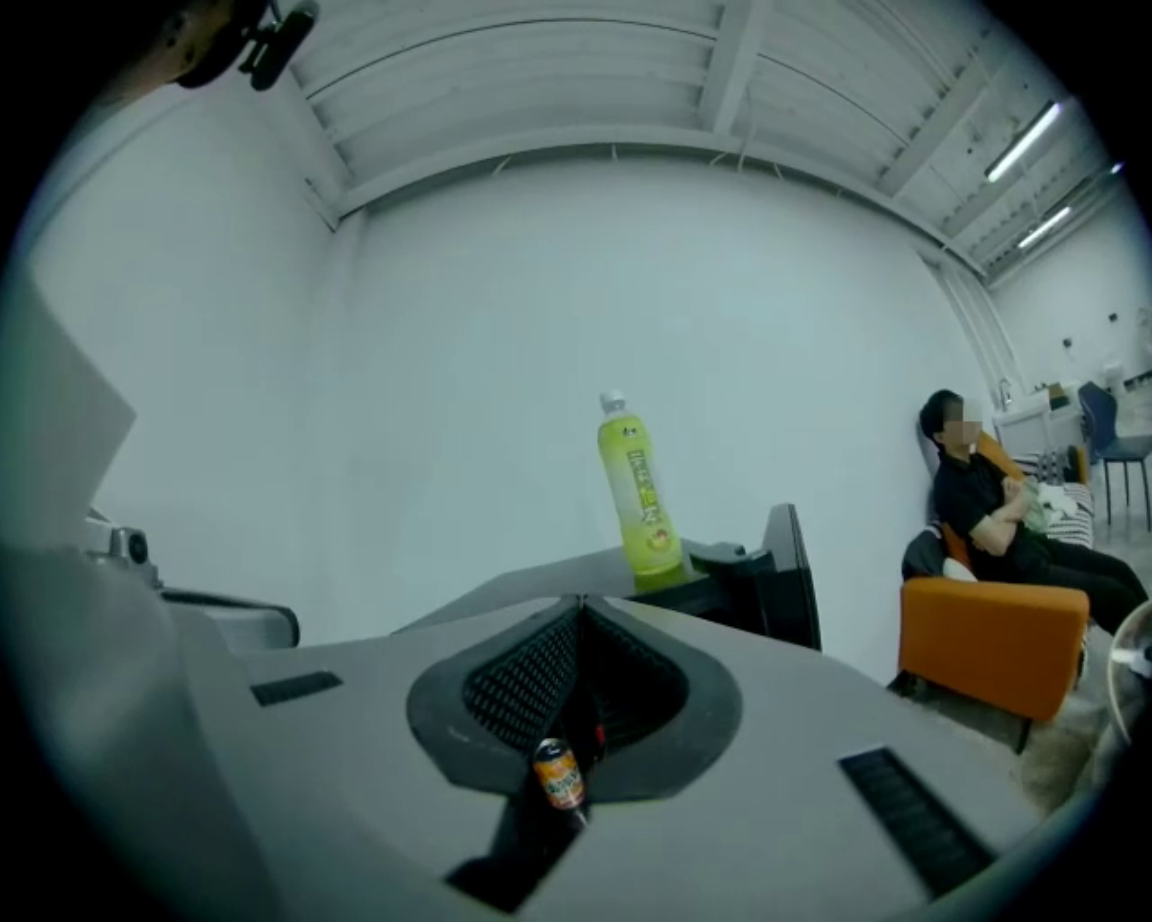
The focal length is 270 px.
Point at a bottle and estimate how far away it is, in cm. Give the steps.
Pixel: (625, 447)
Edges: (610, 488), (656, 477)
Size in the image = √((656 - 610)² + (488 - 477)²) = 47 px
True size ≈ 5.2 cm
Depth = focal length × true size / size in the image = 270 × 5.2 / 47 = 29.9 cm
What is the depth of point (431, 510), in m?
0.63
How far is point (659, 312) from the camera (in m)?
0.75
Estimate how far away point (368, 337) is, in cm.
72.9
